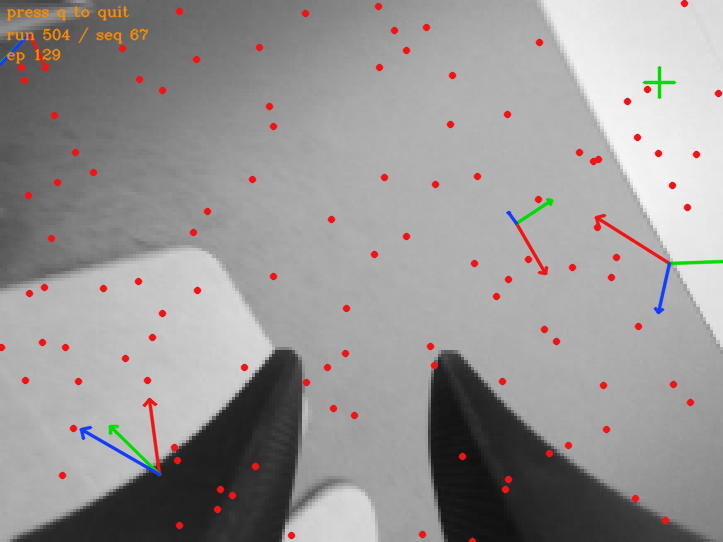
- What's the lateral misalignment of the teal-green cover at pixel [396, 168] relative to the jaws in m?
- 0.020 m to the right
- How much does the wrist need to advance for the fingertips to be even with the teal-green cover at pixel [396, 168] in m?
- 0.229 m
